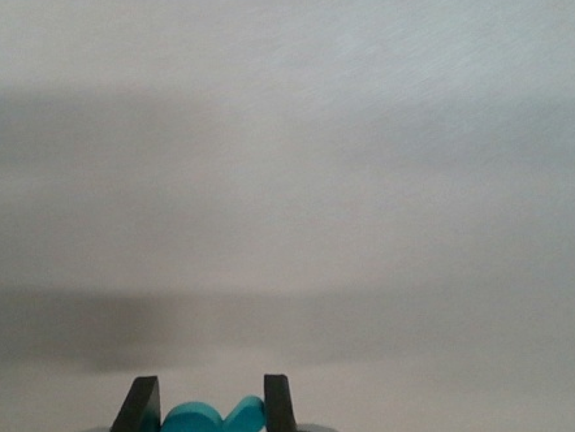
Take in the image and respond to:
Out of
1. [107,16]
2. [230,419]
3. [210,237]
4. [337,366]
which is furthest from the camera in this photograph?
[337,366]

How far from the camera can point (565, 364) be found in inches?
10.76

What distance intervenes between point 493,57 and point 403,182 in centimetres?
6.6

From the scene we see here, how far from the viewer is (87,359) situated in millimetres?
228

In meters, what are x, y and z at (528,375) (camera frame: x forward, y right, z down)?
(0.271, 0.125, 0.083)

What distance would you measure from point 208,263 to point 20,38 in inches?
4.80

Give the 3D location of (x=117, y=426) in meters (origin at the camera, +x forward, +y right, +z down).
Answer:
(0.123, -0.043, 0.053)

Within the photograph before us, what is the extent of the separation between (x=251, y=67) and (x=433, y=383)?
180 millimetres

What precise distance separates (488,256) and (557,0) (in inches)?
4.60

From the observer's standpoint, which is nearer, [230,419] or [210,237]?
[230,419]

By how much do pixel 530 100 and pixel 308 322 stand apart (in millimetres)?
142

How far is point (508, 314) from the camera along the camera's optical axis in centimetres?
26.0

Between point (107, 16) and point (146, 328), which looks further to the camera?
point (146, 328)

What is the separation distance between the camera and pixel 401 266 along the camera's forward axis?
0.24m

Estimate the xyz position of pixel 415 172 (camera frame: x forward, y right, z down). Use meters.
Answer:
(0.234, 0.057, -0.020)

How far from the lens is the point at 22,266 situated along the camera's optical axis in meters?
0.21

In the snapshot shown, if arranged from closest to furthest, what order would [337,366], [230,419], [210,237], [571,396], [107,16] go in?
[230,419] → [107,16] → [210,237] → [337,366] → [571,396]

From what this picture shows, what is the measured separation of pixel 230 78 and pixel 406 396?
17.9cm

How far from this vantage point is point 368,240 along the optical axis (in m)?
0.24

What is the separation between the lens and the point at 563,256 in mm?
257

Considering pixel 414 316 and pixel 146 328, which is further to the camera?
pixel 414 316

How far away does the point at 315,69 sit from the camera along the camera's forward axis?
0.706 feet

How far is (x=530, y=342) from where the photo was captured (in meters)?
0.27
